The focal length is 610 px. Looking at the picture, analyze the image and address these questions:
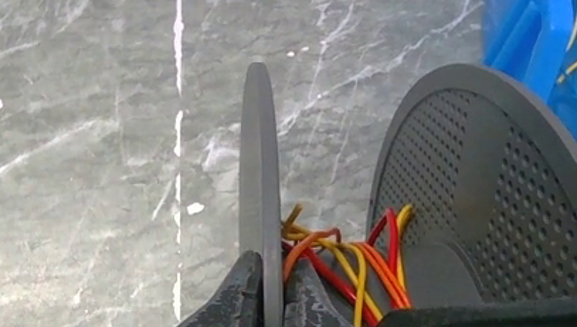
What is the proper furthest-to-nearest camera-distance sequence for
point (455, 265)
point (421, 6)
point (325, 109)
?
point (421, 6)
point (325, 109)
point (455, 265)

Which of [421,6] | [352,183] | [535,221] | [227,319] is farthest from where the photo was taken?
[421,6]

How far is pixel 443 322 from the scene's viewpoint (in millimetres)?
117

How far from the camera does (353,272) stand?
0.538 feet

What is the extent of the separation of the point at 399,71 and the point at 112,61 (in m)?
0.178

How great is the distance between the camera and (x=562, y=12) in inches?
10.91

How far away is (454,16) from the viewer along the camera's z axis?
424mm

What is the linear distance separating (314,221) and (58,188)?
0.454 feet

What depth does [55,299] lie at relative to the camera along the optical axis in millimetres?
302

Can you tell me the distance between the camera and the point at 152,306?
0.304 meters

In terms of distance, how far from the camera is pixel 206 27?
0.397 m

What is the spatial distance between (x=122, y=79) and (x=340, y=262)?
0.245 metres

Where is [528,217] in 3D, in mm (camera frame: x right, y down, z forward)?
(58, 13, 147)

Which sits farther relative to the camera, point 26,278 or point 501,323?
point 26,278

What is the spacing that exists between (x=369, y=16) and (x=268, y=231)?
1.033 feet

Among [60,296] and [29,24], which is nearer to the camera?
[60,296]

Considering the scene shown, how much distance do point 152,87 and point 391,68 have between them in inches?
5.92

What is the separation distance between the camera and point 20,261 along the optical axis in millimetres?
310

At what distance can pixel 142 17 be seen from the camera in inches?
15.54

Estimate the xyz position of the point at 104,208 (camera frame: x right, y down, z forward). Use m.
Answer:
(-0.098, 0.025, 0.328)

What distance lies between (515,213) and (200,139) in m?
0.230

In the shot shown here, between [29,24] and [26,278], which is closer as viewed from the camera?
[26,278]

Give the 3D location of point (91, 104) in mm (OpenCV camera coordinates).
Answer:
(-114, -34, 359)
